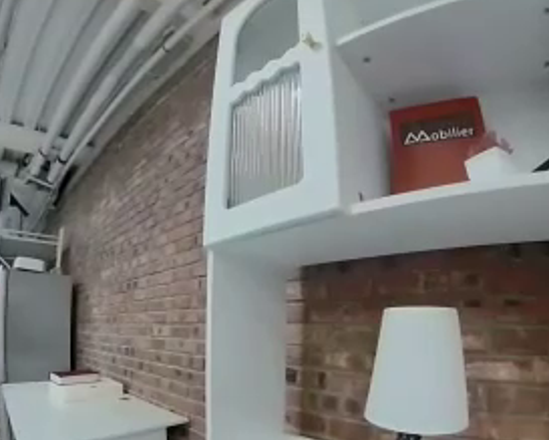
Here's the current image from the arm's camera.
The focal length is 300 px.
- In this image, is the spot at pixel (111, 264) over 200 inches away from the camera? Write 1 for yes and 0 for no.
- 0
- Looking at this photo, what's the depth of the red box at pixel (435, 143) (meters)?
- 0.547 meters
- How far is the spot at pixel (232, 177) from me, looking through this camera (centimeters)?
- 60.3 centimeters
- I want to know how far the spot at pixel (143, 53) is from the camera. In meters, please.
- 1.710 meters
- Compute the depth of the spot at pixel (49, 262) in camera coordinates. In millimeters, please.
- 2786 millimeters
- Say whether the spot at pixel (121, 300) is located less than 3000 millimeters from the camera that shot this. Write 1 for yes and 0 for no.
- 1
